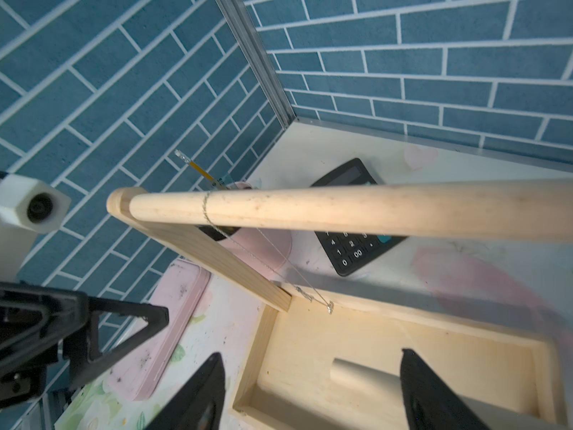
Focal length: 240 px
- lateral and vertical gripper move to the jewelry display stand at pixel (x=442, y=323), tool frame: right 14.2 centimetres, then down 11.2 centimetres
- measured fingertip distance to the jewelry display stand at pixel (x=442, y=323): 21.7 centimetres
